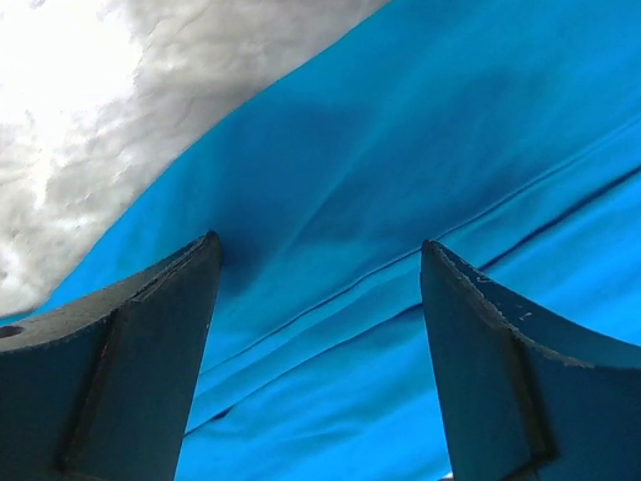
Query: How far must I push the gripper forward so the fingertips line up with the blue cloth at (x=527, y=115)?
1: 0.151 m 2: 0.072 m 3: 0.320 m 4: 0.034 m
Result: 4
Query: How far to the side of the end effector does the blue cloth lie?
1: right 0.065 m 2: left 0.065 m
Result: 1
